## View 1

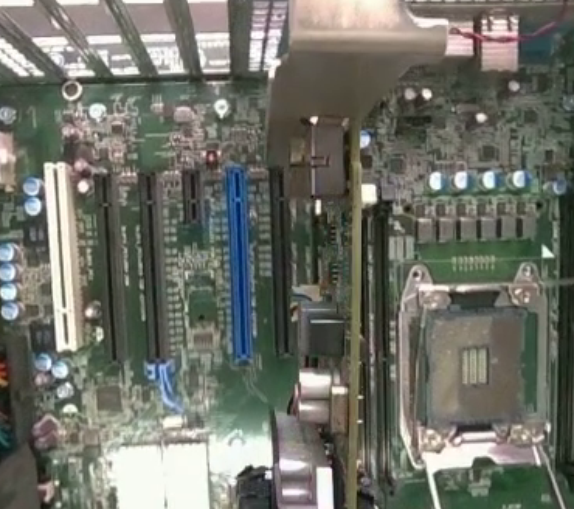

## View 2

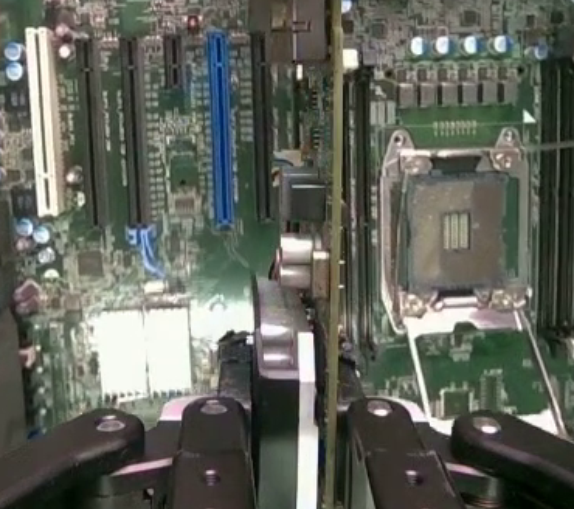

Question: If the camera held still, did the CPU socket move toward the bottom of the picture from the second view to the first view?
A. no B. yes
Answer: B.

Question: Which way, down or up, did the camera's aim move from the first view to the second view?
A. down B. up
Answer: A.

